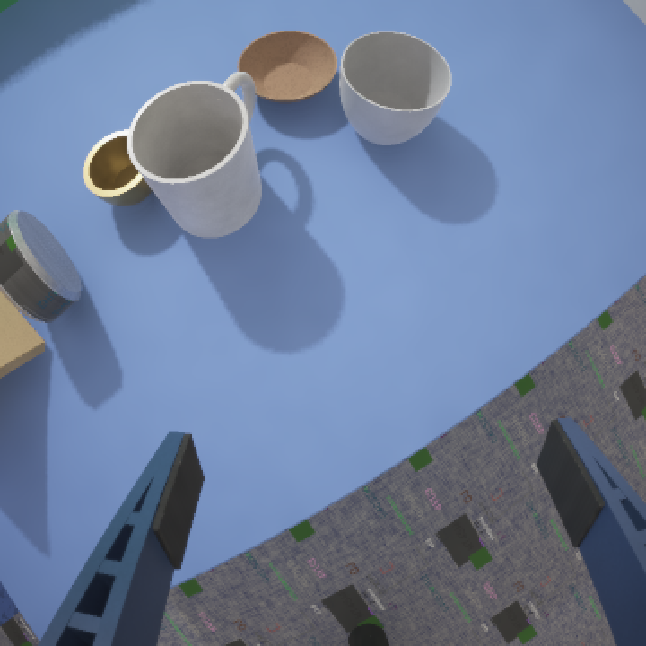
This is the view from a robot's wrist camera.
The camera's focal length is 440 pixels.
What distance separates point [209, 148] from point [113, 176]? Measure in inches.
3
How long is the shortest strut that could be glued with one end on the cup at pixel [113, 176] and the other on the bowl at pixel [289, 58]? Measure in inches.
4
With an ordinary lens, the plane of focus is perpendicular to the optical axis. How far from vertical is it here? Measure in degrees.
81
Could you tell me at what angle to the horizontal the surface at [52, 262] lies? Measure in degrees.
90
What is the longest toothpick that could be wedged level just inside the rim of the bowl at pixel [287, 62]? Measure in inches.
3
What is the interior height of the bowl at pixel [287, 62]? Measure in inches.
1
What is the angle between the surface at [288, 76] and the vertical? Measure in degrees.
90
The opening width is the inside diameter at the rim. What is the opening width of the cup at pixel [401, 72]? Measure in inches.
3
